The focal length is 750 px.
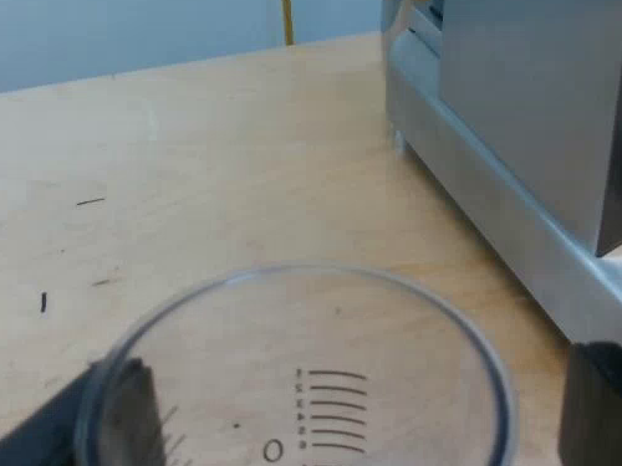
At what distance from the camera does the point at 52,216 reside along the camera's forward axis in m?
0.343

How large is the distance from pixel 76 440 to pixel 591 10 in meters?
0.166

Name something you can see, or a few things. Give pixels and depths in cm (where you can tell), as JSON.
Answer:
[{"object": "table", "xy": [115, 170], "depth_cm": 37.2}, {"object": "espresso machine", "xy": [525, 83], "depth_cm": 23.4}, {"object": "empty measuring glass", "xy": [289, 444]}]

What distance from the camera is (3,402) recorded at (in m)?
0.254

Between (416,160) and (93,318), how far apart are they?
166 millimetres

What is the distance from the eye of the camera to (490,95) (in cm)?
25.9

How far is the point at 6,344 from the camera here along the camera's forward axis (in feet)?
0.906

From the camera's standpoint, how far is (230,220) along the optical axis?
1.088 ft

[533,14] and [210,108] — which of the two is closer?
[533,14]

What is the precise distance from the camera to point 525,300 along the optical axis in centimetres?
27.6

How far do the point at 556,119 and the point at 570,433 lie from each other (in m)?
0.127

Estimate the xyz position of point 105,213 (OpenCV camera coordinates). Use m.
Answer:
(-0.092, -0.009, 0.342)

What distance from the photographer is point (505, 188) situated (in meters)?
0.254

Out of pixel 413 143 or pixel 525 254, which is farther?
pixel 413 143

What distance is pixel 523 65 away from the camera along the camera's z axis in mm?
233

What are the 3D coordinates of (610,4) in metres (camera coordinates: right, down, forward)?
(0.074, -0.057, 0.187)

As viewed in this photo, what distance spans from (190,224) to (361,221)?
74mm

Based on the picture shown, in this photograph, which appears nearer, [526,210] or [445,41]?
[526,210]
